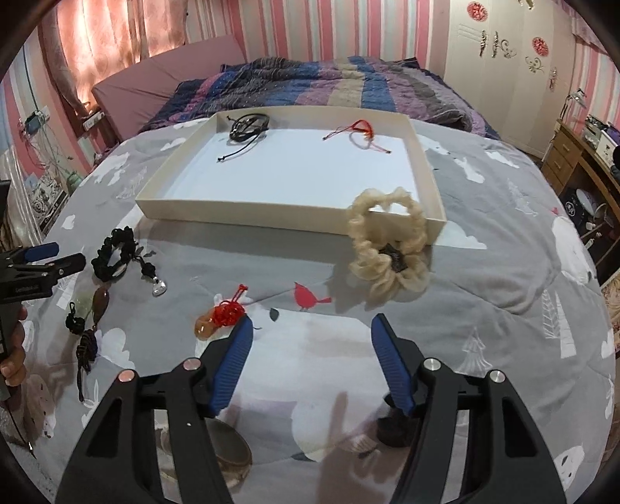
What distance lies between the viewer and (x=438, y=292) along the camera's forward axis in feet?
0.579

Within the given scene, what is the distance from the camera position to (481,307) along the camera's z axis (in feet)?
0.536

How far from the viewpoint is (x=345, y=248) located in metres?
0.206

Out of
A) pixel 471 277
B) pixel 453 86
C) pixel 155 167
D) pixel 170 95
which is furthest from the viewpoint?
pixel 453 86

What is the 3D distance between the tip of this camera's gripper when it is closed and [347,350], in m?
0.047

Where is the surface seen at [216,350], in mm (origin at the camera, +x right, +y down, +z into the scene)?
(-38, 38, 85)

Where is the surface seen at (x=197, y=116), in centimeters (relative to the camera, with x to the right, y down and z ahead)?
(-65.0, -79.4, 109.5)

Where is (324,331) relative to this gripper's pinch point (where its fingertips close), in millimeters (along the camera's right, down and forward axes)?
(9, 18, 36)

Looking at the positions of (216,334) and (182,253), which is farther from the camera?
(182,253)

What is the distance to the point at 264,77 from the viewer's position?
136.0cm

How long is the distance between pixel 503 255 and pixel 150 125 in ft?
5.796

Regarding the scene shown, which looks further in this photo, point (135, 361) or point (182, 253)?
point (182, 253)

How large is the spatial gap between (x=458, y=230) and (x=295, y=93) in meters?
1.222

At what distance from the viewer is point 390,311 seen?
17.1cm

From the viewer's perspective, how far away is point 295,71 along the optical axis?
1297 millimetres

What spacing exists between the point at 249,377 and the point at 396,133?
1.202 ft

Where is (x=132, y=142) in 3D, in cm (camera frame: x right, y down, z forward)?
(-44.9, -28.3, 42.7)

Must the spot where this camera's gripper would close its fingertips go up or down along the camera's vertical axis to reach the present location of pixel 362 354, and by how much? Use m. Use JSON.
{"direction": "down", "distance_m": 0.033}

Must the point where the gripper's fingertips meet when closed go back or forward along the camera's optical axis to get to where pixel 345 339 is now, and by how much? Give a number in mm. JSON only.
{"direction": "forward", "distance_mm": 31}

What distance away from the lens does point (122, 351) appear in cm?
15.3

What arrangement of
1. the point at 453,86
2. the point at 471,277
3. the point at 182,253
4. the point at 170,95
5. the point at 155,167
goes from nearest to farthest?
the point at 471,277 → the point at 182,253 → the point at 155,167 → the point at 170,95 → the point at 453,86

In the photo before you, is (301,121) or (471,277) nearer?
(471,277)

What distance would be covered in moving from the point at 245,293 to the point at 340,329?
79 millimetres

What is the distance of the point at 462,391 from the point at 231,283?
17.7cm

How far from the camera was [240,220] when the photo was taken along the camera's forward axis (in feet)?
0.723

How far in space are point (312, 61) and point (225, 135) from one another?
104.93 inches

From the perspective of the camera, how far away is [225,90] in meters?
1.272
